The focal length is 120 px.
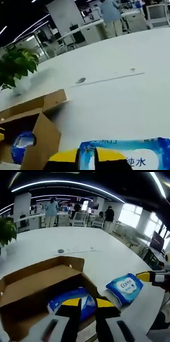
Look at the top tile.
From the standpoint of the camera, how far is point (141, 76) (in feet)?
1.176

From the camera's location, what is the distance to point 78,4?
197.93 inches

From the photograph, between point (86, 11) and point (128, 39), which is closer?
point (128, 39)

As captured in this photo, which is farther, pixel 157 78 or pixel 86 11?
pixel 86 11

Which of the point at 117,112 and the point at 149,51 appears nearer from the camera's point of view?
the point at 117,112

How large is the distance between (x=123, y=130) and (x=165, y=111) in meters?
0.106

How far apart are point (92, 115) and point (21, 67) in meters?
0.536

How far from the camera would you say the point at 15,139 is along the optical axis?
277mm

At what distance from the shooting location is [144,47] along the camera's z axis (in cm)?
52.6

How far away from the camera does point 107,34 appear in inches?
125.91

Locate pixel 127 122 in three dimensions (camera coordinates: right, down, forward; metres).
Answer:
(0.095, 0.083, 0.248)

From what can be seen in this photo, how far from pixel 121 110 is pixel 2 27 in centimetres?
602.4

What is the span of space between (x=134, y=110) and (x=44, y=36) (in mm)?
6103

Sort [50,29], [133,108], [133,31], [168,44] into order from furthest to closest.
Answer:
[50,29] > [133,31] > [168,44] > [133,108]

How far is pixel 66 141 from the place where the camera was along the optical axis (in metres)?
0.274

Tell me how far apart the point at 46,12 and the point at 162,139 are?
20.504 feet

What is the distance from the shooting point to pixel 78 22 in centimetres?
494.7

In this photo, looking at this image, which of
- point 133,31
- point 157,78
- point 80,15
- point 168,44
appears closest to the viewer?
point 157,78

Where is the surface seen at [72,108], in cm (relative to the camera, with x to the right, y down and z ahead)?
(-4.0, 7.2, 37.7)

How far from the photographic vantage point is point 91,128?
0.277 m

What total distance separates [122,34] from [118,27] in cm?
18.9

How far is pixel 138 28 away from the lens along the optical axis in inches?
95.13

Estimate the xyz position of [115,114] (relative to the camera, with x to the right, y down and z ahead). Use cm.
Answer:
(7.6, 7.1, 28.2)
